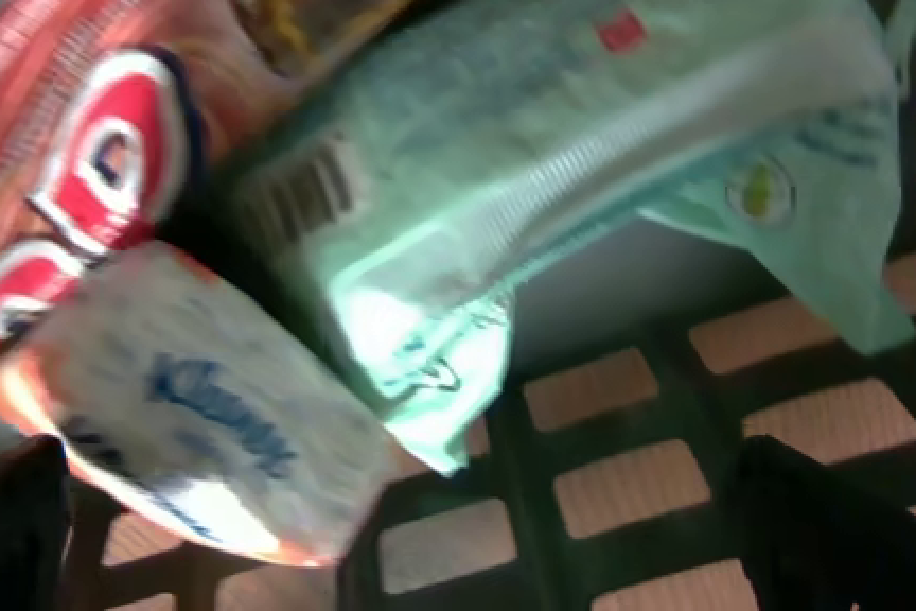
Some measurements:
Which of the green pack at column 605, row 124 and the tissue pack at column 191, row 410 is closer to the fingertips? Of the tissue pack at column 191, row 410 and the green pack at column 605, row 124, the one closer to the gripper's fingertips is the tissue pack.
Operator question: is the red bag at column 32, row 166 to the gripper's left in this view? yes
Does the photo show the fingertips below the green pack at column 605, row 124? Yes.
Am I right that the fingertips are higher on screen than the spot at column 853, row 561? Yes.
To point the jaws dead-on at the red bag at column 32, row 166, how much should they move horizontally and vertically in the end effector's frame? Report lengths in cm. To line the gripper up with the red bag at column 32, row 166 in its own frame, it should move 5.5 centimeters to the left and 3.5 centimeters up.
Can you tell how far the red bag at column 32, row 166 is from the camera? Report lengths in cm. From the lens, the red bag at column 32, row 166 is about 10.4 centimeters away.
